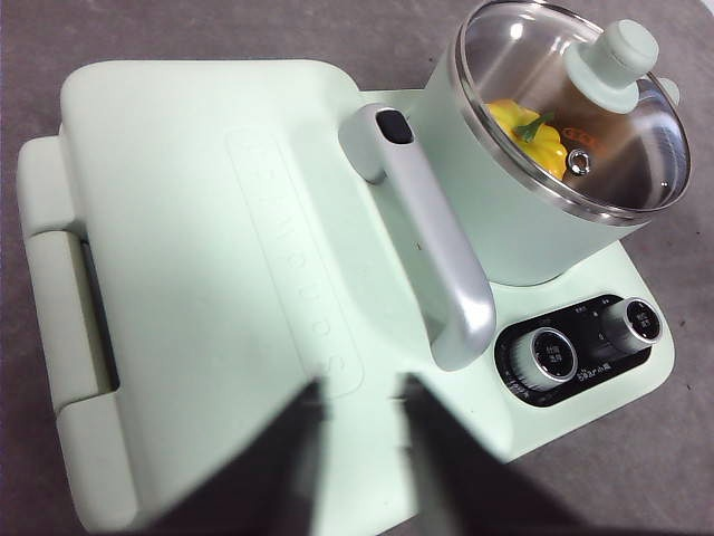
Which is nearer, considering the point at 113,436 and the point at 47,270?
the point at 113,436

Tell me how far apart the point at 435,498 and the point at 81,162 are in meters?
0.22

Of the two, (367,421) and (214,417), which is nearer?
(214,417)

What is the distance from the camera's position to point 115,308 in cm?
21.1

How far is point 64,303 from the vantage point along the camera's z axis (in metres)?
0.21

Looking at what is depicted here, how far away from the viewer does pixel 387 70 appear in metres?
0.47

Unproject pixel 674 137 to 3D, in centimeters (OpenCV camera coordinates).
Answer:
(18.5, -7.8, 30.5)

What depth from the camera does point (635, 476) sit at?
1.204 feet

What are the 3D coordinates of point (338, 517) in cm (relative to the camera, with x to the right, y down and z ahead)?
(-1.1, 9.9, 20.3)

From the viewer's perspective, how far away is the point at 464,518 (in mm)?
71

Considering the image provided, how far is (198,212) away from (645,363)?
301mm

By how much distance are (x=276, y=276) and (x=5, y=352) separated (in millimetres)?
152

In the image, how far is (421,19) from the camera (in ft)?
1.71

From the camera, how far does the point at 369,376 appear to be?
23.2 cm

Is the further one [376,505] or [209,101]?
[209,101]

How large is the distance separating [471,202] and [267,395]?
151mm

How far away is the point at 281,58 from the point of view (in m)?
0.43
